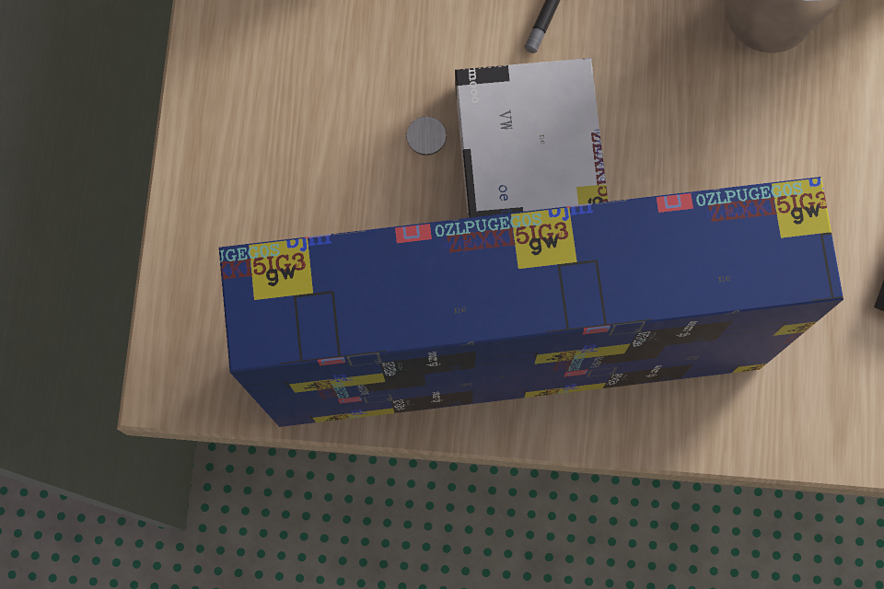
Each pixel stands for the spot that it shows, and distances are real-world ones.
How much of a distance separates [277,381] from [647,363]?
18.9 cm

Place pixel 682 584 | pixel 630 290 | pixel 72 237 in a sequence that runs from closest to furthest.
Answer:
pixel 630 290 → pixel 72 237 → pixel 682 584

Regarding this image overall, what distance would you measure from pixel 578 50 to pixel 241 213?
211 mm

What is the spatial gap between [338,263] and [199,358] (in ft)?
0.66

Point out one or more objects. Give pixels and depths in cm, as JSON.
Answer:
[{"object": "box", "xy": [529, 137], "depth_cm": 80.9}]

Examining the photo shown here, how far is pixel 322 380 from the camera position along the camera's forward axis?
0.68m

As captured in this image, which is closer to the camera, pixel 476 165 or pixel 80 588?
pixel 476 165

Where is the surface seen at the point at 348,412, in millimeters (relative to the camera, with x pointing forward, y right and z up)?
(782, -49, -62)

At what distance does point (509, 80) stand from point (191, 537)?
101.8 cm

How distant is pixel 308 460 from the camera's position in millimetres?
1716

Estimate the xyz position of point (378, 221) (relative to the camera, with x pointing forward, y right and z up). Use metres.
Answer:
(0.827, -0.035, 0.040)

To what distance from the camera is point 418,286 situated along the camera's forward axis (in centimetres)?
63.4

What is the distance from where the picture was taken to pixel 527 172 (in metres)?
0.81

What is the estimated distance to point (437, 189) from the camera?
2.727ft

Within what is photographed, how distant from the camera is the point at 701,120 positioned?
2.750ft

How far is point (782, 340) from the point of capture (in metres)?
0.72

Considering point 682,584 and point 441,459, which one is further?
point 682,584

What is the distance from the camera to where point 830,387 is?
2.642 feet
